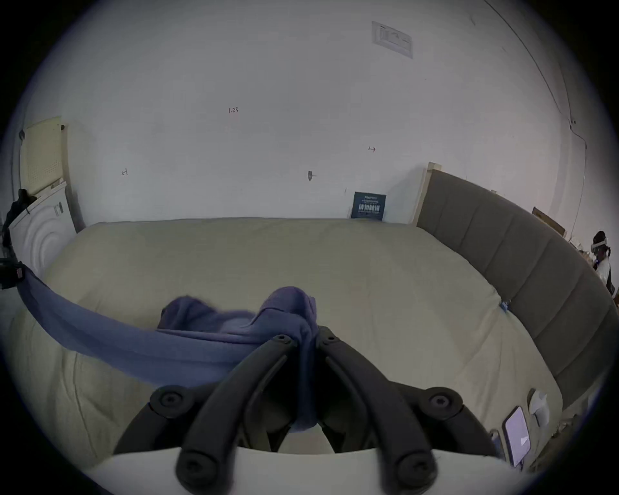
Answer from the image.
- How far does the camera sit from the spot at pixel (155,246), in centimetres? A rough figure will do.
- 50 cm
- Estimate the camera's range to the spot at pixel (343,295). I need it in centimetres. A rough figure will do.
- 41 cm
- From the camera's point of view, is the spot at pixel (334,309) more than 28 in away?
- no
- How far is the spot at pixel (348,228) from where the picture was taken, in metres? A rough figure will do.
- 0.74 m
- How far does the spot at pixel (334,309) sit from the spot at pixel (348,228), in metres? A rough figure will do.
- 0.44 m
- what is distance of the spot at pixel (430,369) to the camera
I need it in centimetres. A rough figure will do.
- 24 cm
